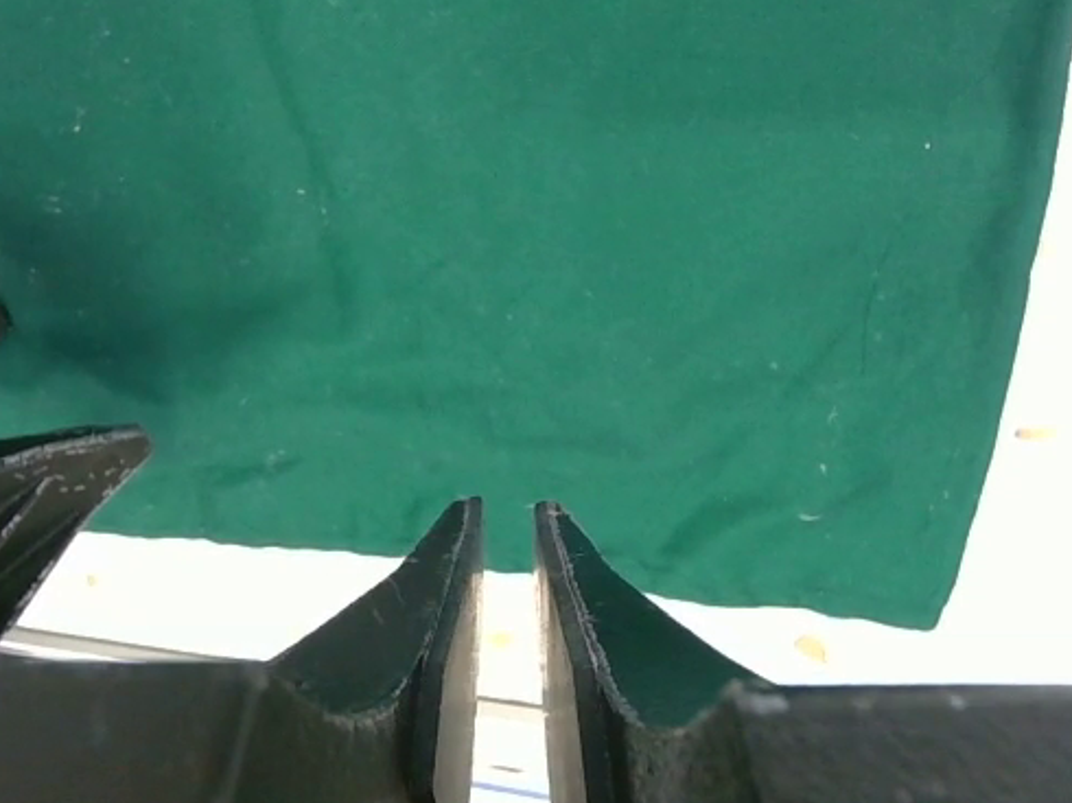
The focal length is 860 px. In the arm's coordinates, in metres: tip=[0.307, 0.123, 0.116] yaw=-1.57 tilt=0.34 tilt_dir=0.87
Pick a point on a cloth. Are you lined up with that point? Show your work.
Cloth: at (615, 195)
Going straight down, the gripper lands at: (613, 244)
Error right in the picture ≈ -0.001 m
Error up in the picture ≈ 0.015 m
Picture right, in the arm's axes = (cos(yaw), sin(yaw)) = (cos(-1.57), sin(-1.57)) = (0.001, -1.000)
Picture up, in the arm's axes = (-sin(yaw), cos(yaw)) = (1.000, 0.001)
Move = error right × picture right + error up × picture up = -0.001 × (0.001, -1.000) + 0.015 × (1.000, 0.001) = (0.015, 0.001) m
New position = tip + move = (0.307, 0.123) + (0.015, 0.001) = (0.322, 0.124) m
Length of the move = √(0.015² + 0.001²) = 0.015 m
Lined up (within 0.02 m)? 0.015 < 0.02, so yes
